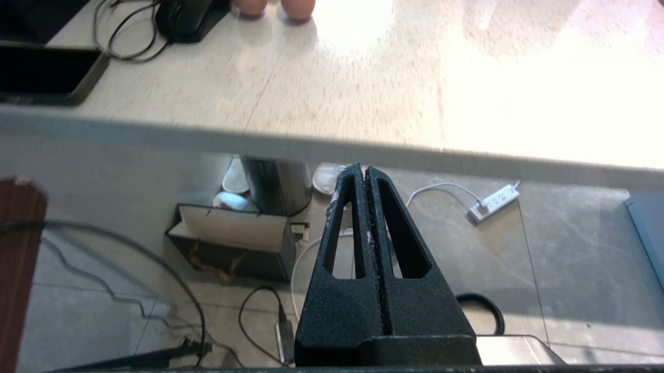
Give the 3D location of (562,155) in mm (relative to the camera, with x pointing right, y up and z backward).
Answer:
(209, 32, -308)

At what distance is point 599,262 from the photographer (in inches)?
45.41

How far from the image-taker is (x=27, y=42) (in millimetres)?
393

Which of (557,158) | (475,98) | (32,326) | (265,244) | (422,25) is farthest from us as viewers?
(32,326)

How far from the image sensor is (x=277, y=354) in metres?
0.984

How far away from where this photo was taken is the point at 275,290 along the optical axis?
3.568 feet

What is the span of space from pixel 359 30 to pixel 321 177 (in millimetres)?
921

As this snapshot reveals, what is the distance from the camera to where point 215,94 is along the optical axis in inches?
13.52

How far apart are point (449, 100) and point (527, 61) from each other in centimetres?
11.8

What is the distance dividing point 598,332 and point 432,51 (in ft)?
3.701

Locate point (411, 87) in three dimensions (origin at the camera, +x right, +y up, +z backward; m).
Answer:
(0.079, 0.108, -0.351)

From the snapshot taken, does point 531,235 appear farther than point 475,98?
Yes

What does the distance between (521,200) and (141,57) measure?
1.322 m

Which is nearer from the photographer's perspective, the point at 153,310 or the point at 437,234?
the point at 153,310

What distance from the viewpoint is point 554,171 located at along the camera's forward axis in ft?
1.039

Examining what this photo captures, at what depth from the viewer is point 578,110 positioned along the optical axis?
1.108 ft

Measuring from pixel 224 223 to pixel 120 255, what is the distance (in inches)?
10.32

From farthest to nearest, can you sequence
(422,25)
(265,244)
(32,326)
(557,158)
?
(32,326)
(265,244)
(422,25)
(557,158)

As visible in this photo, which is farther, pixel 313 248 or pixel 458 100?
pixel 313 248

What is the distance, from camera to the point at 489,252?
3.821 feet

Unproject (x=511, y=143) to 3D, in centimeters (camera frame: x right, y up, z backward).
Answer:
(16.5, 4.4, -31.4)

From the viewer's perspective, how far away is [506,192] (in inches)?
50.10

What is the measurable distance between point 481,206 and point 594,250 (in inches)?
16.26
